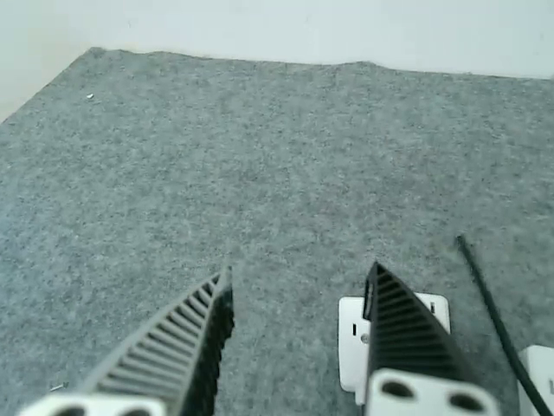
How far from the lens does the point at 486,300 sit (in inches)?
9.33

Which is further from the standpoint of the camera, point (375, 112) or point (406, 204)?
point (375, 112)

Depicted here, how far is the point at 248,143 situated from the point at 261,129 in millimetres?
22

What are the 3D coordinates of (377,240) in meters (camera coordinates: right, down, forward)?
(0.072, 0.022, 0.273)

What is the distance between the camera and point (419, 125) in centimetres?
34.7

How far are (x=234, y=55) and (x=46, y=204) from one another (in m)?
0.26

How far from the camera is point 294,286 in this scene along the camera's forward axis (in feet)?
0.84

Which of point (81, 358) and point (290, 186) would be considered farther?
point (290, 186)

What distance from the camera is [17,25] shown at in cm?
51.1

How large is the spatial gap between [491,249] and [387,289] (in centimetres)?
18.2

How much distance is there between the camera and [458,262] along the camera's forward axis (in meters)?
0.26

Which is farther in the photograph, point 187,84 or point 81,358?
point 187,84

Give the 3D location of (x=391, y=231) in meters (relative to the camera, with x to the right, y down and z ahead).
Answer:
(0.082, 0.017, 0.277)

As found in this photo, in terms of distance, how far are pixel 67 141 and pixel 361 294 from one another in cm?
32.2

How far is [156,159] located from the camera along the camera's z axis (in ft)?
1.18

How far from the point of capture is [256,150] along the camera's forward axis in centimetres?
34.9

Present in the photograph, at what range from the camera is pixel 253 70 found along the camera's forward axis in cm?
43.6

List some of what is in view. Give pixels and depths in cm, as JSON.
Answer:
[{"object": "single socket", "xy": [351, 347], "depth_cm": 21.0}]
